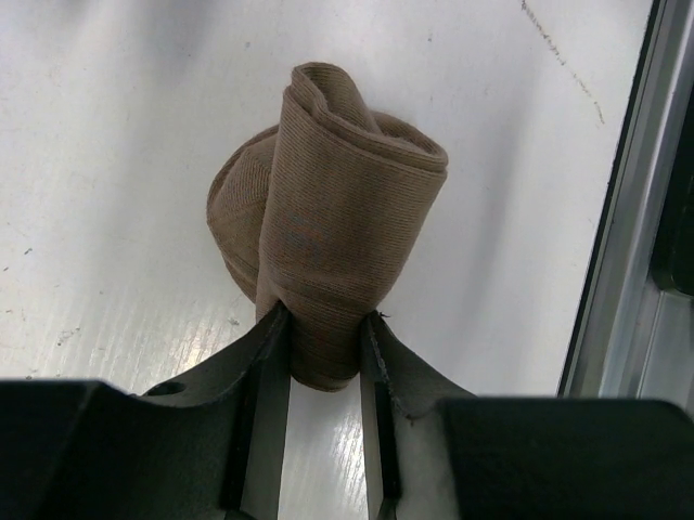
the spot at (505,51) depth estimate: 17.8 centimeters
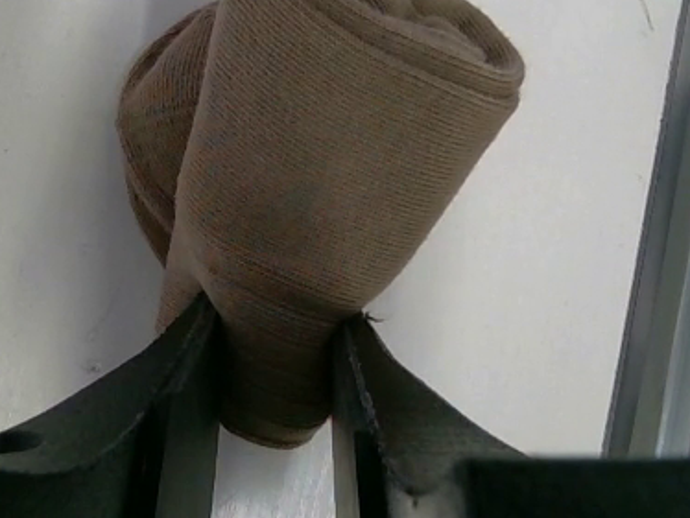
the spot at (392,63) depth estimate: 11.1 centimeters
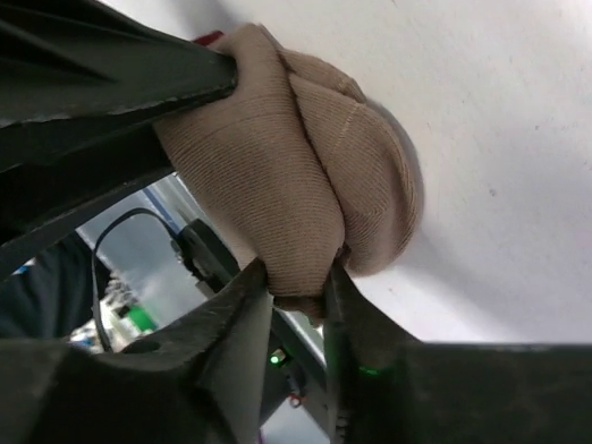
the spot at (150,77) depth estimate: 12.0 centimeters
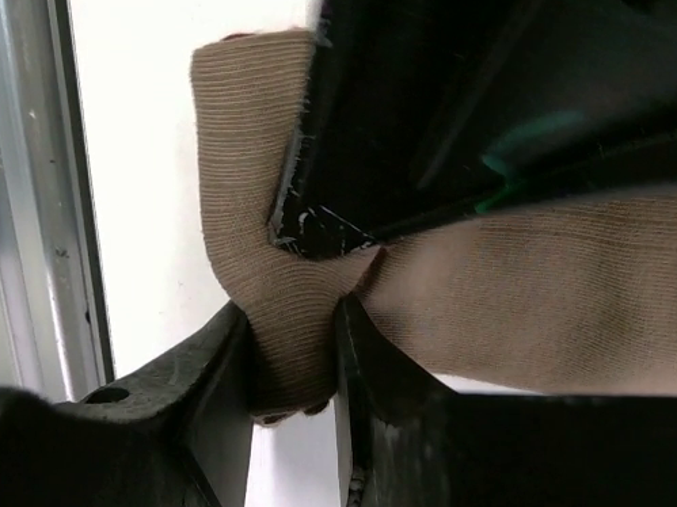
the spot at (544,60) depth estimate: 7.4 centimeters
